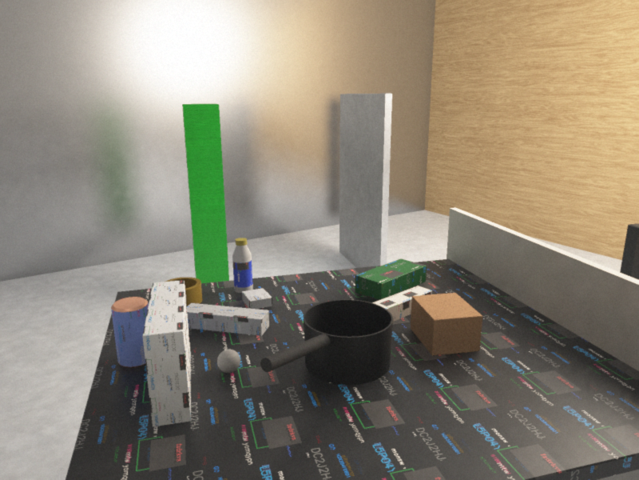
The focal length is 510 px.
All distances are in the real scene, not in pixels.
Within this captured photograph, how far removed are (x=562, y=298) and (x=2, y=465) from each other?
5.602 feet

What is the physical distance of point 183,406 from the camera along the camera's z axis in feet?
2.619

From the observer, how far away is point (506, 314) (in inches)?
46.92

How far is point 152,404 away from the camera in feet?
2.574

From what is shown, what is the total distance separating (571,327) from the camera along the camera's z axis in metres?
1.105

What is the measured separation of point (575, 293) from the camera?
1.086 meters

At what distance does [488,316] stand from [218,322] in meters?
0.622

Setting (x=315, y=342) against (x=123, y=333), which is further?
(x=123, y=333)

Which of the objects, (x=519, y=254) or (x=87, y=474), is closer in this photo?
(x=87, y=474)

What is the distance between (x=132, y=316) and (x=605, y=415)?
0.829m

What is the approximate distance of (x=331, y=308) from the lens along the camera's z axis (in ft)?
3.405

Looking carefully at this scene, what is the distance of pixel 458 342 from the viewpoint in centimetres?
100.9

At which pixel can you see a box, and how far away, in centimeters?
(228, 319), 110.1 centimeters

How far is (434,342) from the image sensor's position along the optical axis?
3.278ft

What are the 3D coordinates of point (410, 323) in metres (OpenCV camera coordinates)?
(0.202, 0.185, 1.119)

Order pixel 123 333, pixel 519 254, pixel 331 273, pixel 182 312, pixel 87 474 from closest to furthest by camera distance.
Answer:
pixel 87 474, pixel 182 312, pixel 123 333, pixel 519 254, pixel 331 273

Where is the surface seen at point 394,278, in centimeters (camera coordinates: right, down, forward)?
(19.3, 9.7, 129.6)

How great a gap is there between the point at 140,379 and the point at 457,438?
0.564 metres

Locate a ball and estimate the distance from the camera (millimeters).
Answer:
(228,361), 928 millimeters
